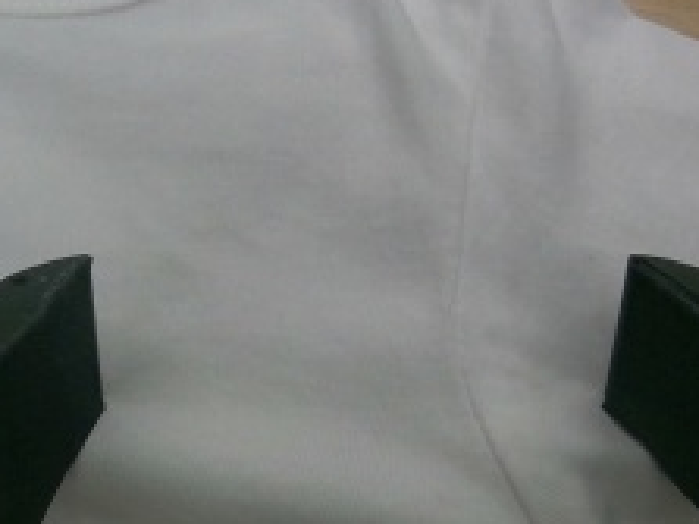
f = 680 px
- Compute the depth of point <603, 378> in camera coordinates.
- The estimated depth of point <603, 378> from the camera is 10.5 centimeters.
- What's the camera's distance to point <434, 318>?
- Judging by eye, point <434, 318> is 10.8 centimeters from the camera.
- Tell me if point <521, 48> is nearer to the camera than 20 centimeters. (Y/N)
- Y
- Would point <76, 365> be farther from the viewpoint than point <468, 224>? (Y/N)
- N
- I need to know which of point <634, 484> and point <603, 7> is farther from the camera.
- Seen from the camera, of point <634, 484> and point <603, 7> the further one is point <603, 7>.
